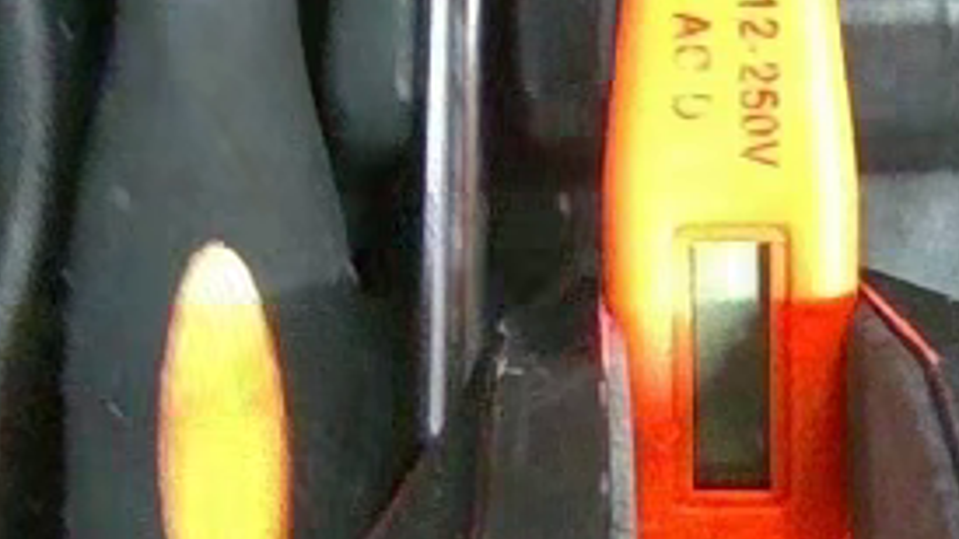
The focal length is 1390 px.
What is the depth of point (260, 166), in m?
0.105
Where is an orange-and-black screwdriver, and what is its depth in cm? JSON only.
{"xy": [194, 463], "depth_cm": 10.0}
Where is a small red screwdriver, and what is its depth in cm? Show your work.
Pixel: (722, 211)
Endpoints: (603, 192), (859, 192)
Span in the image = 859 - 603 = 256 px
Physical span ~ 1.6 cm
Depth = focal length * physical span / span in the image = 1390 * 1.6 / 256 = 8.7 cm
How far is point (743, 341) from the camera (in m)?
0.089
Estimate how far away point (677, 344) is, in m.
0.089
